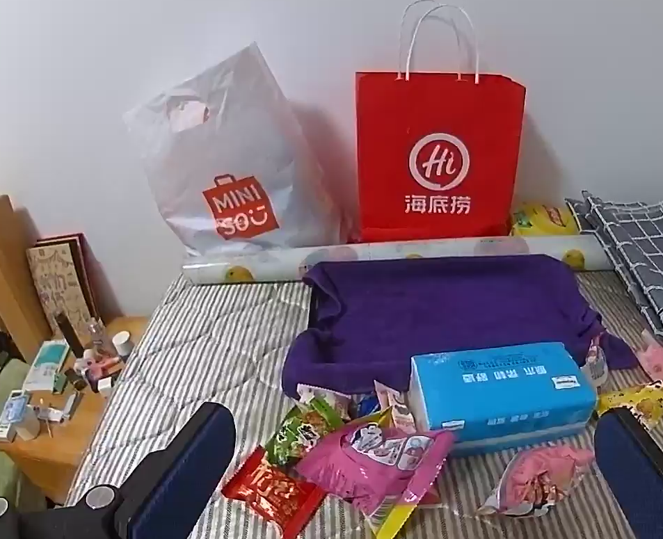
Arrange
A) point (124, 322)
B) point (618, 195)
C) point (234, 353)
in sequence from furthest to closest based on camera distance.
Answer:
1. point (124, 322)
2. point (618, 195)
3. point (234, 353)

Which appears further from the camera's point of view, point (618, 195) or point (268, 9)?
point (618, 195)

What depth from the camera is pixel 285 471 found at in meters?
0.335

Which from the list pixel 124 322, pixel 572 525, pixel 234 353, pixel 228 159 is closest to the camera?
pixel 572 525

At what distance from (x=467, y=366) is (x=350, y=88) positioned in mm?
464

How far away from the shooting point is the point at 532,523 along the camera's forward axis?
0.883 ft

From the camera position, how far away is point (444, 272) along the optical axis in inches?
22.64

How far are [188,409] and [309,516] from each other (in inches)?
7.21

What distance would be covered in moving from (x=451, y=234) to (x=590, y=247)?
0.222 metres

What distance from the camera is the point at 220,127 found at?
49.9 cm

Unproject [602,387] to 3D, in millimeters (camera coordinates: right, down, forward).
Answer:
(274, 122, 362)

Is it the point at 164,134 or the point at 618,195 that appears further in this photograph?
the point at 618,195

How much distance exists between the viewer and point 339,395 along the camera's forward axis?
404 millimetres

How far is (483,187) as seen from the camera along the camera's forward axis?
58.2 centimetres

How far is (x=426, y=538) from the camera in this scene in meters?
0.276

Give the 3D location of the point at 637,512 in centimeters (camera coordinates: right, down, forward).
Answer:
(6.5, 5.4, 6.5)

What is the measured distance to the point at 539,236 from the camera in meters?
0.594

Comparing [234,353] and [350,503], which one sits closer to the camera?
[350,503]

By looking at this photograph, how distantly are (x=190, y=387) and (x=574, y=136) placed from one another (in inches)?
27.72

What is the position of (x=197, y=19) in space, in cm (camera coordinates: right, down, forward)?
(-23.0, -38.8, 57.1)

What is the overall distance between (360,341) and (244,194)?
0.256 meters

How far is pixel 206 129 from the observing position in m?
0.500

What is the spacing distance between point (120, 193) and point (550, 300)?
75.3 centimetres
